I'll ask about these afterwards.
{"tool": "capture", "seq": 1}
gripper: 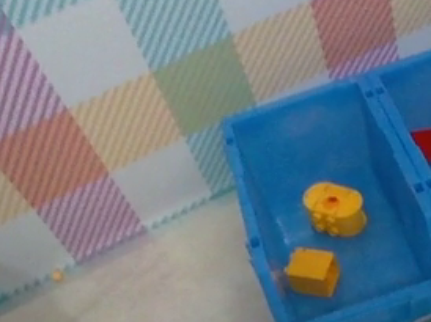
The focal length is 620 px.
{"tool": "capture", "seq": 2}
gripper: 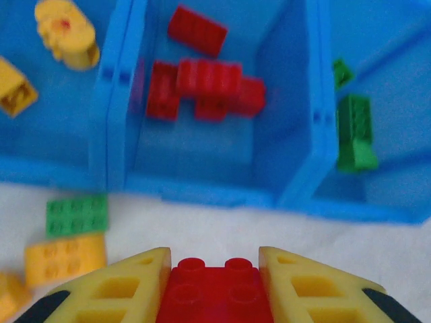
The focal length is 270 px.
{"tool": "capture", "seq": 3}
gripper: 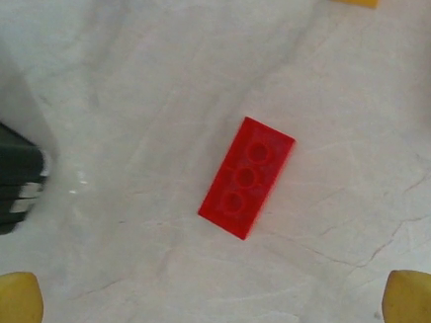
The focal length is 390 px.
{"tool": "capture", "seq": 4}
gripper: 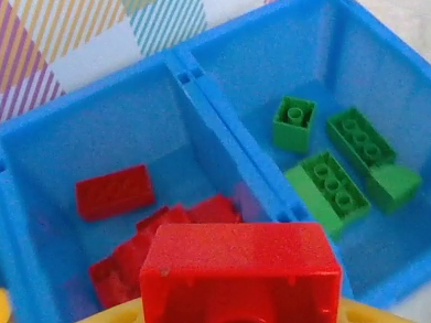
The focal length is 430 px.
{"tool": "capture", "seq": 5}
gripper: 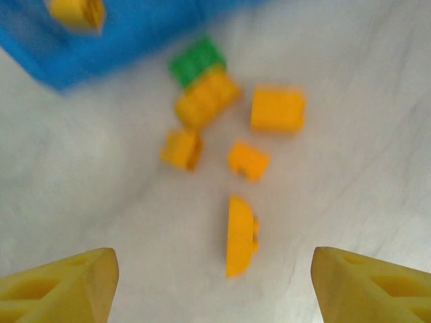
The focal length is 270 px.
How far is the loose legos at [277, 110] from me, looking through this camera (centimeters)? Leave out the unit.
21.2
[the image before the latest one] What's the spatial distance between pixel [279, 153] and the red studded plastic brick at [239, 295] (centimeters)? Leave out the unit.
34.4
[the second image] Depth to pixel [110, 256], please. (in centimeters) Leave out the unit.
24.1
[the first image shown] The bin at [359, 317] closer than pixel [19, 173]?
Yes.
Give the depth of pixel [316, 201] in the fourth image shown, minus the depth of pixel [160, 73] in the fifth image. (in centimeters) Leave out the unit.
7.2
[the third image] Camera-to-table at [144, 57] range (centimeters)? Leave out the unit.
26.5
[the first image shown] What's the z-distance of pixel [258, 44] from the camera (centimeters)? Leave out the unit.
65.7
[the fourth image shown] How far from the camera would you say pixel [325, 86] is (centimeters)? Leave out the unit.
43.4
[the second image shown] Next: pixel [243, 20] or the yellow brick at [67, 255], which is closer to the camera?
yellow brick at [67, 255]
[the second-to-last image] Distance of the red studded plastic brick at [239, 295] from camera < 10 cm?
Yes.
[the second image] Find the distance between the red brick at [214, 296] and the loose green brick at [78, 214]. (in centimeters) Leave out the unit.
19.2
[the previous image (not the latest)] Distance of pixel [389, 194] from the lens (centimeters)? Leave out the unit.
33.9
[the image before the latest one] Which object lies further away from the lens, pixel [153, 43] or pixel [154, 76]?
pixel [153, 43]
